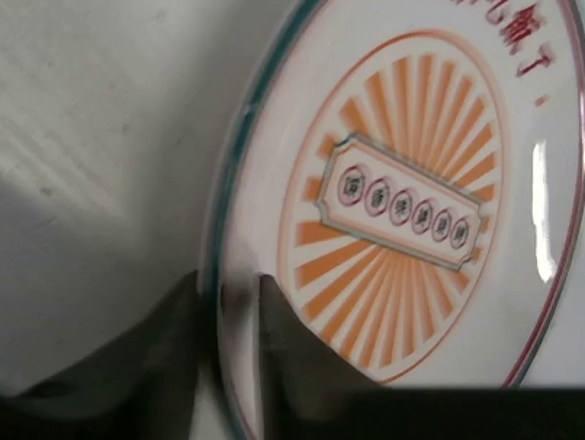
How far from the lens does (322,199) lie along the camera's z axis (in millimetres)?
169

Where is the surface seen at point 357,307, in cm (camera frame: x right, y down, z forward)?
(2.1, 2.9, 19.1)

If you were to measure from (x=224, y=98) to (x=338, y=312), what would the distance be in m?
0.081

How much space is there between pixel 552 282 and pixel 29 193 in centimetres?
24.2

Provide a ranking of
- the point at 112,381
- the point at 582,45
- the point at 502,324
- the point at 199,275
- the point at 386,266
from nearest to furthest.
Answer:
1. the point at 112,381
2. the point at 199,275
3. the point at 386,266
4. the point at 582,45
5. the point at 502,324

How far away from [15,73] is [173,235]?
0.052 m

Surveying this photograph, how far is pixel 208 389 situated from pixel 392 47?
11.3 cm

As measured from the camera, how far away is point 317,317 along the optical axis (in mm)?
178

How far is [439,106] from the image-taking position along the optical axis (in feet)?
0.650

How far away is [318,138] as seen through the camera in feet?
0.529

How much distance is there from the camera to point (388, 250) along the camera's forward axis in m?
0.197

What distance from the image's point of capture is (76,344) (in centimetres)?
12.8

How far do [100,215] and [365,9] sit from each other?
9.2cm

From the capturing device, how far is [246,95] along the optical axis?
5.73 inches

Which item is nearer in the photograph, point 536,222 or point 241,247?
point 241,247

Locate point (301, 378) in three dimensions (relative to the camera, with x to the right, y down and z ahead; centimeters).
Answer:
(0.1, 2.2, 7.9)

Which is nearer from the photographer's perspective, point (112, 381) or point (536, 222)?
point (112, 381)

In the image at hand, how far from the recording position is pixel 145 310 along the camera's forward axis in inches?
5.46

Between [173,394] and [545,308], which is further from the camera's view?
[545,308]

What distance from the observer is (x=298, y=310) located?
0.562 feet

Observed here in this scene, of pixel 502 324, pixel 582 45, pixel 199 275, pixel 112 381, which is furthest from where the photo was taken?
pixel 502 324

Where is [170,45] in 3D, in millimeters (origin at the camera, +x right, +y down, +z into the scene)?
(-28, -40, 128)
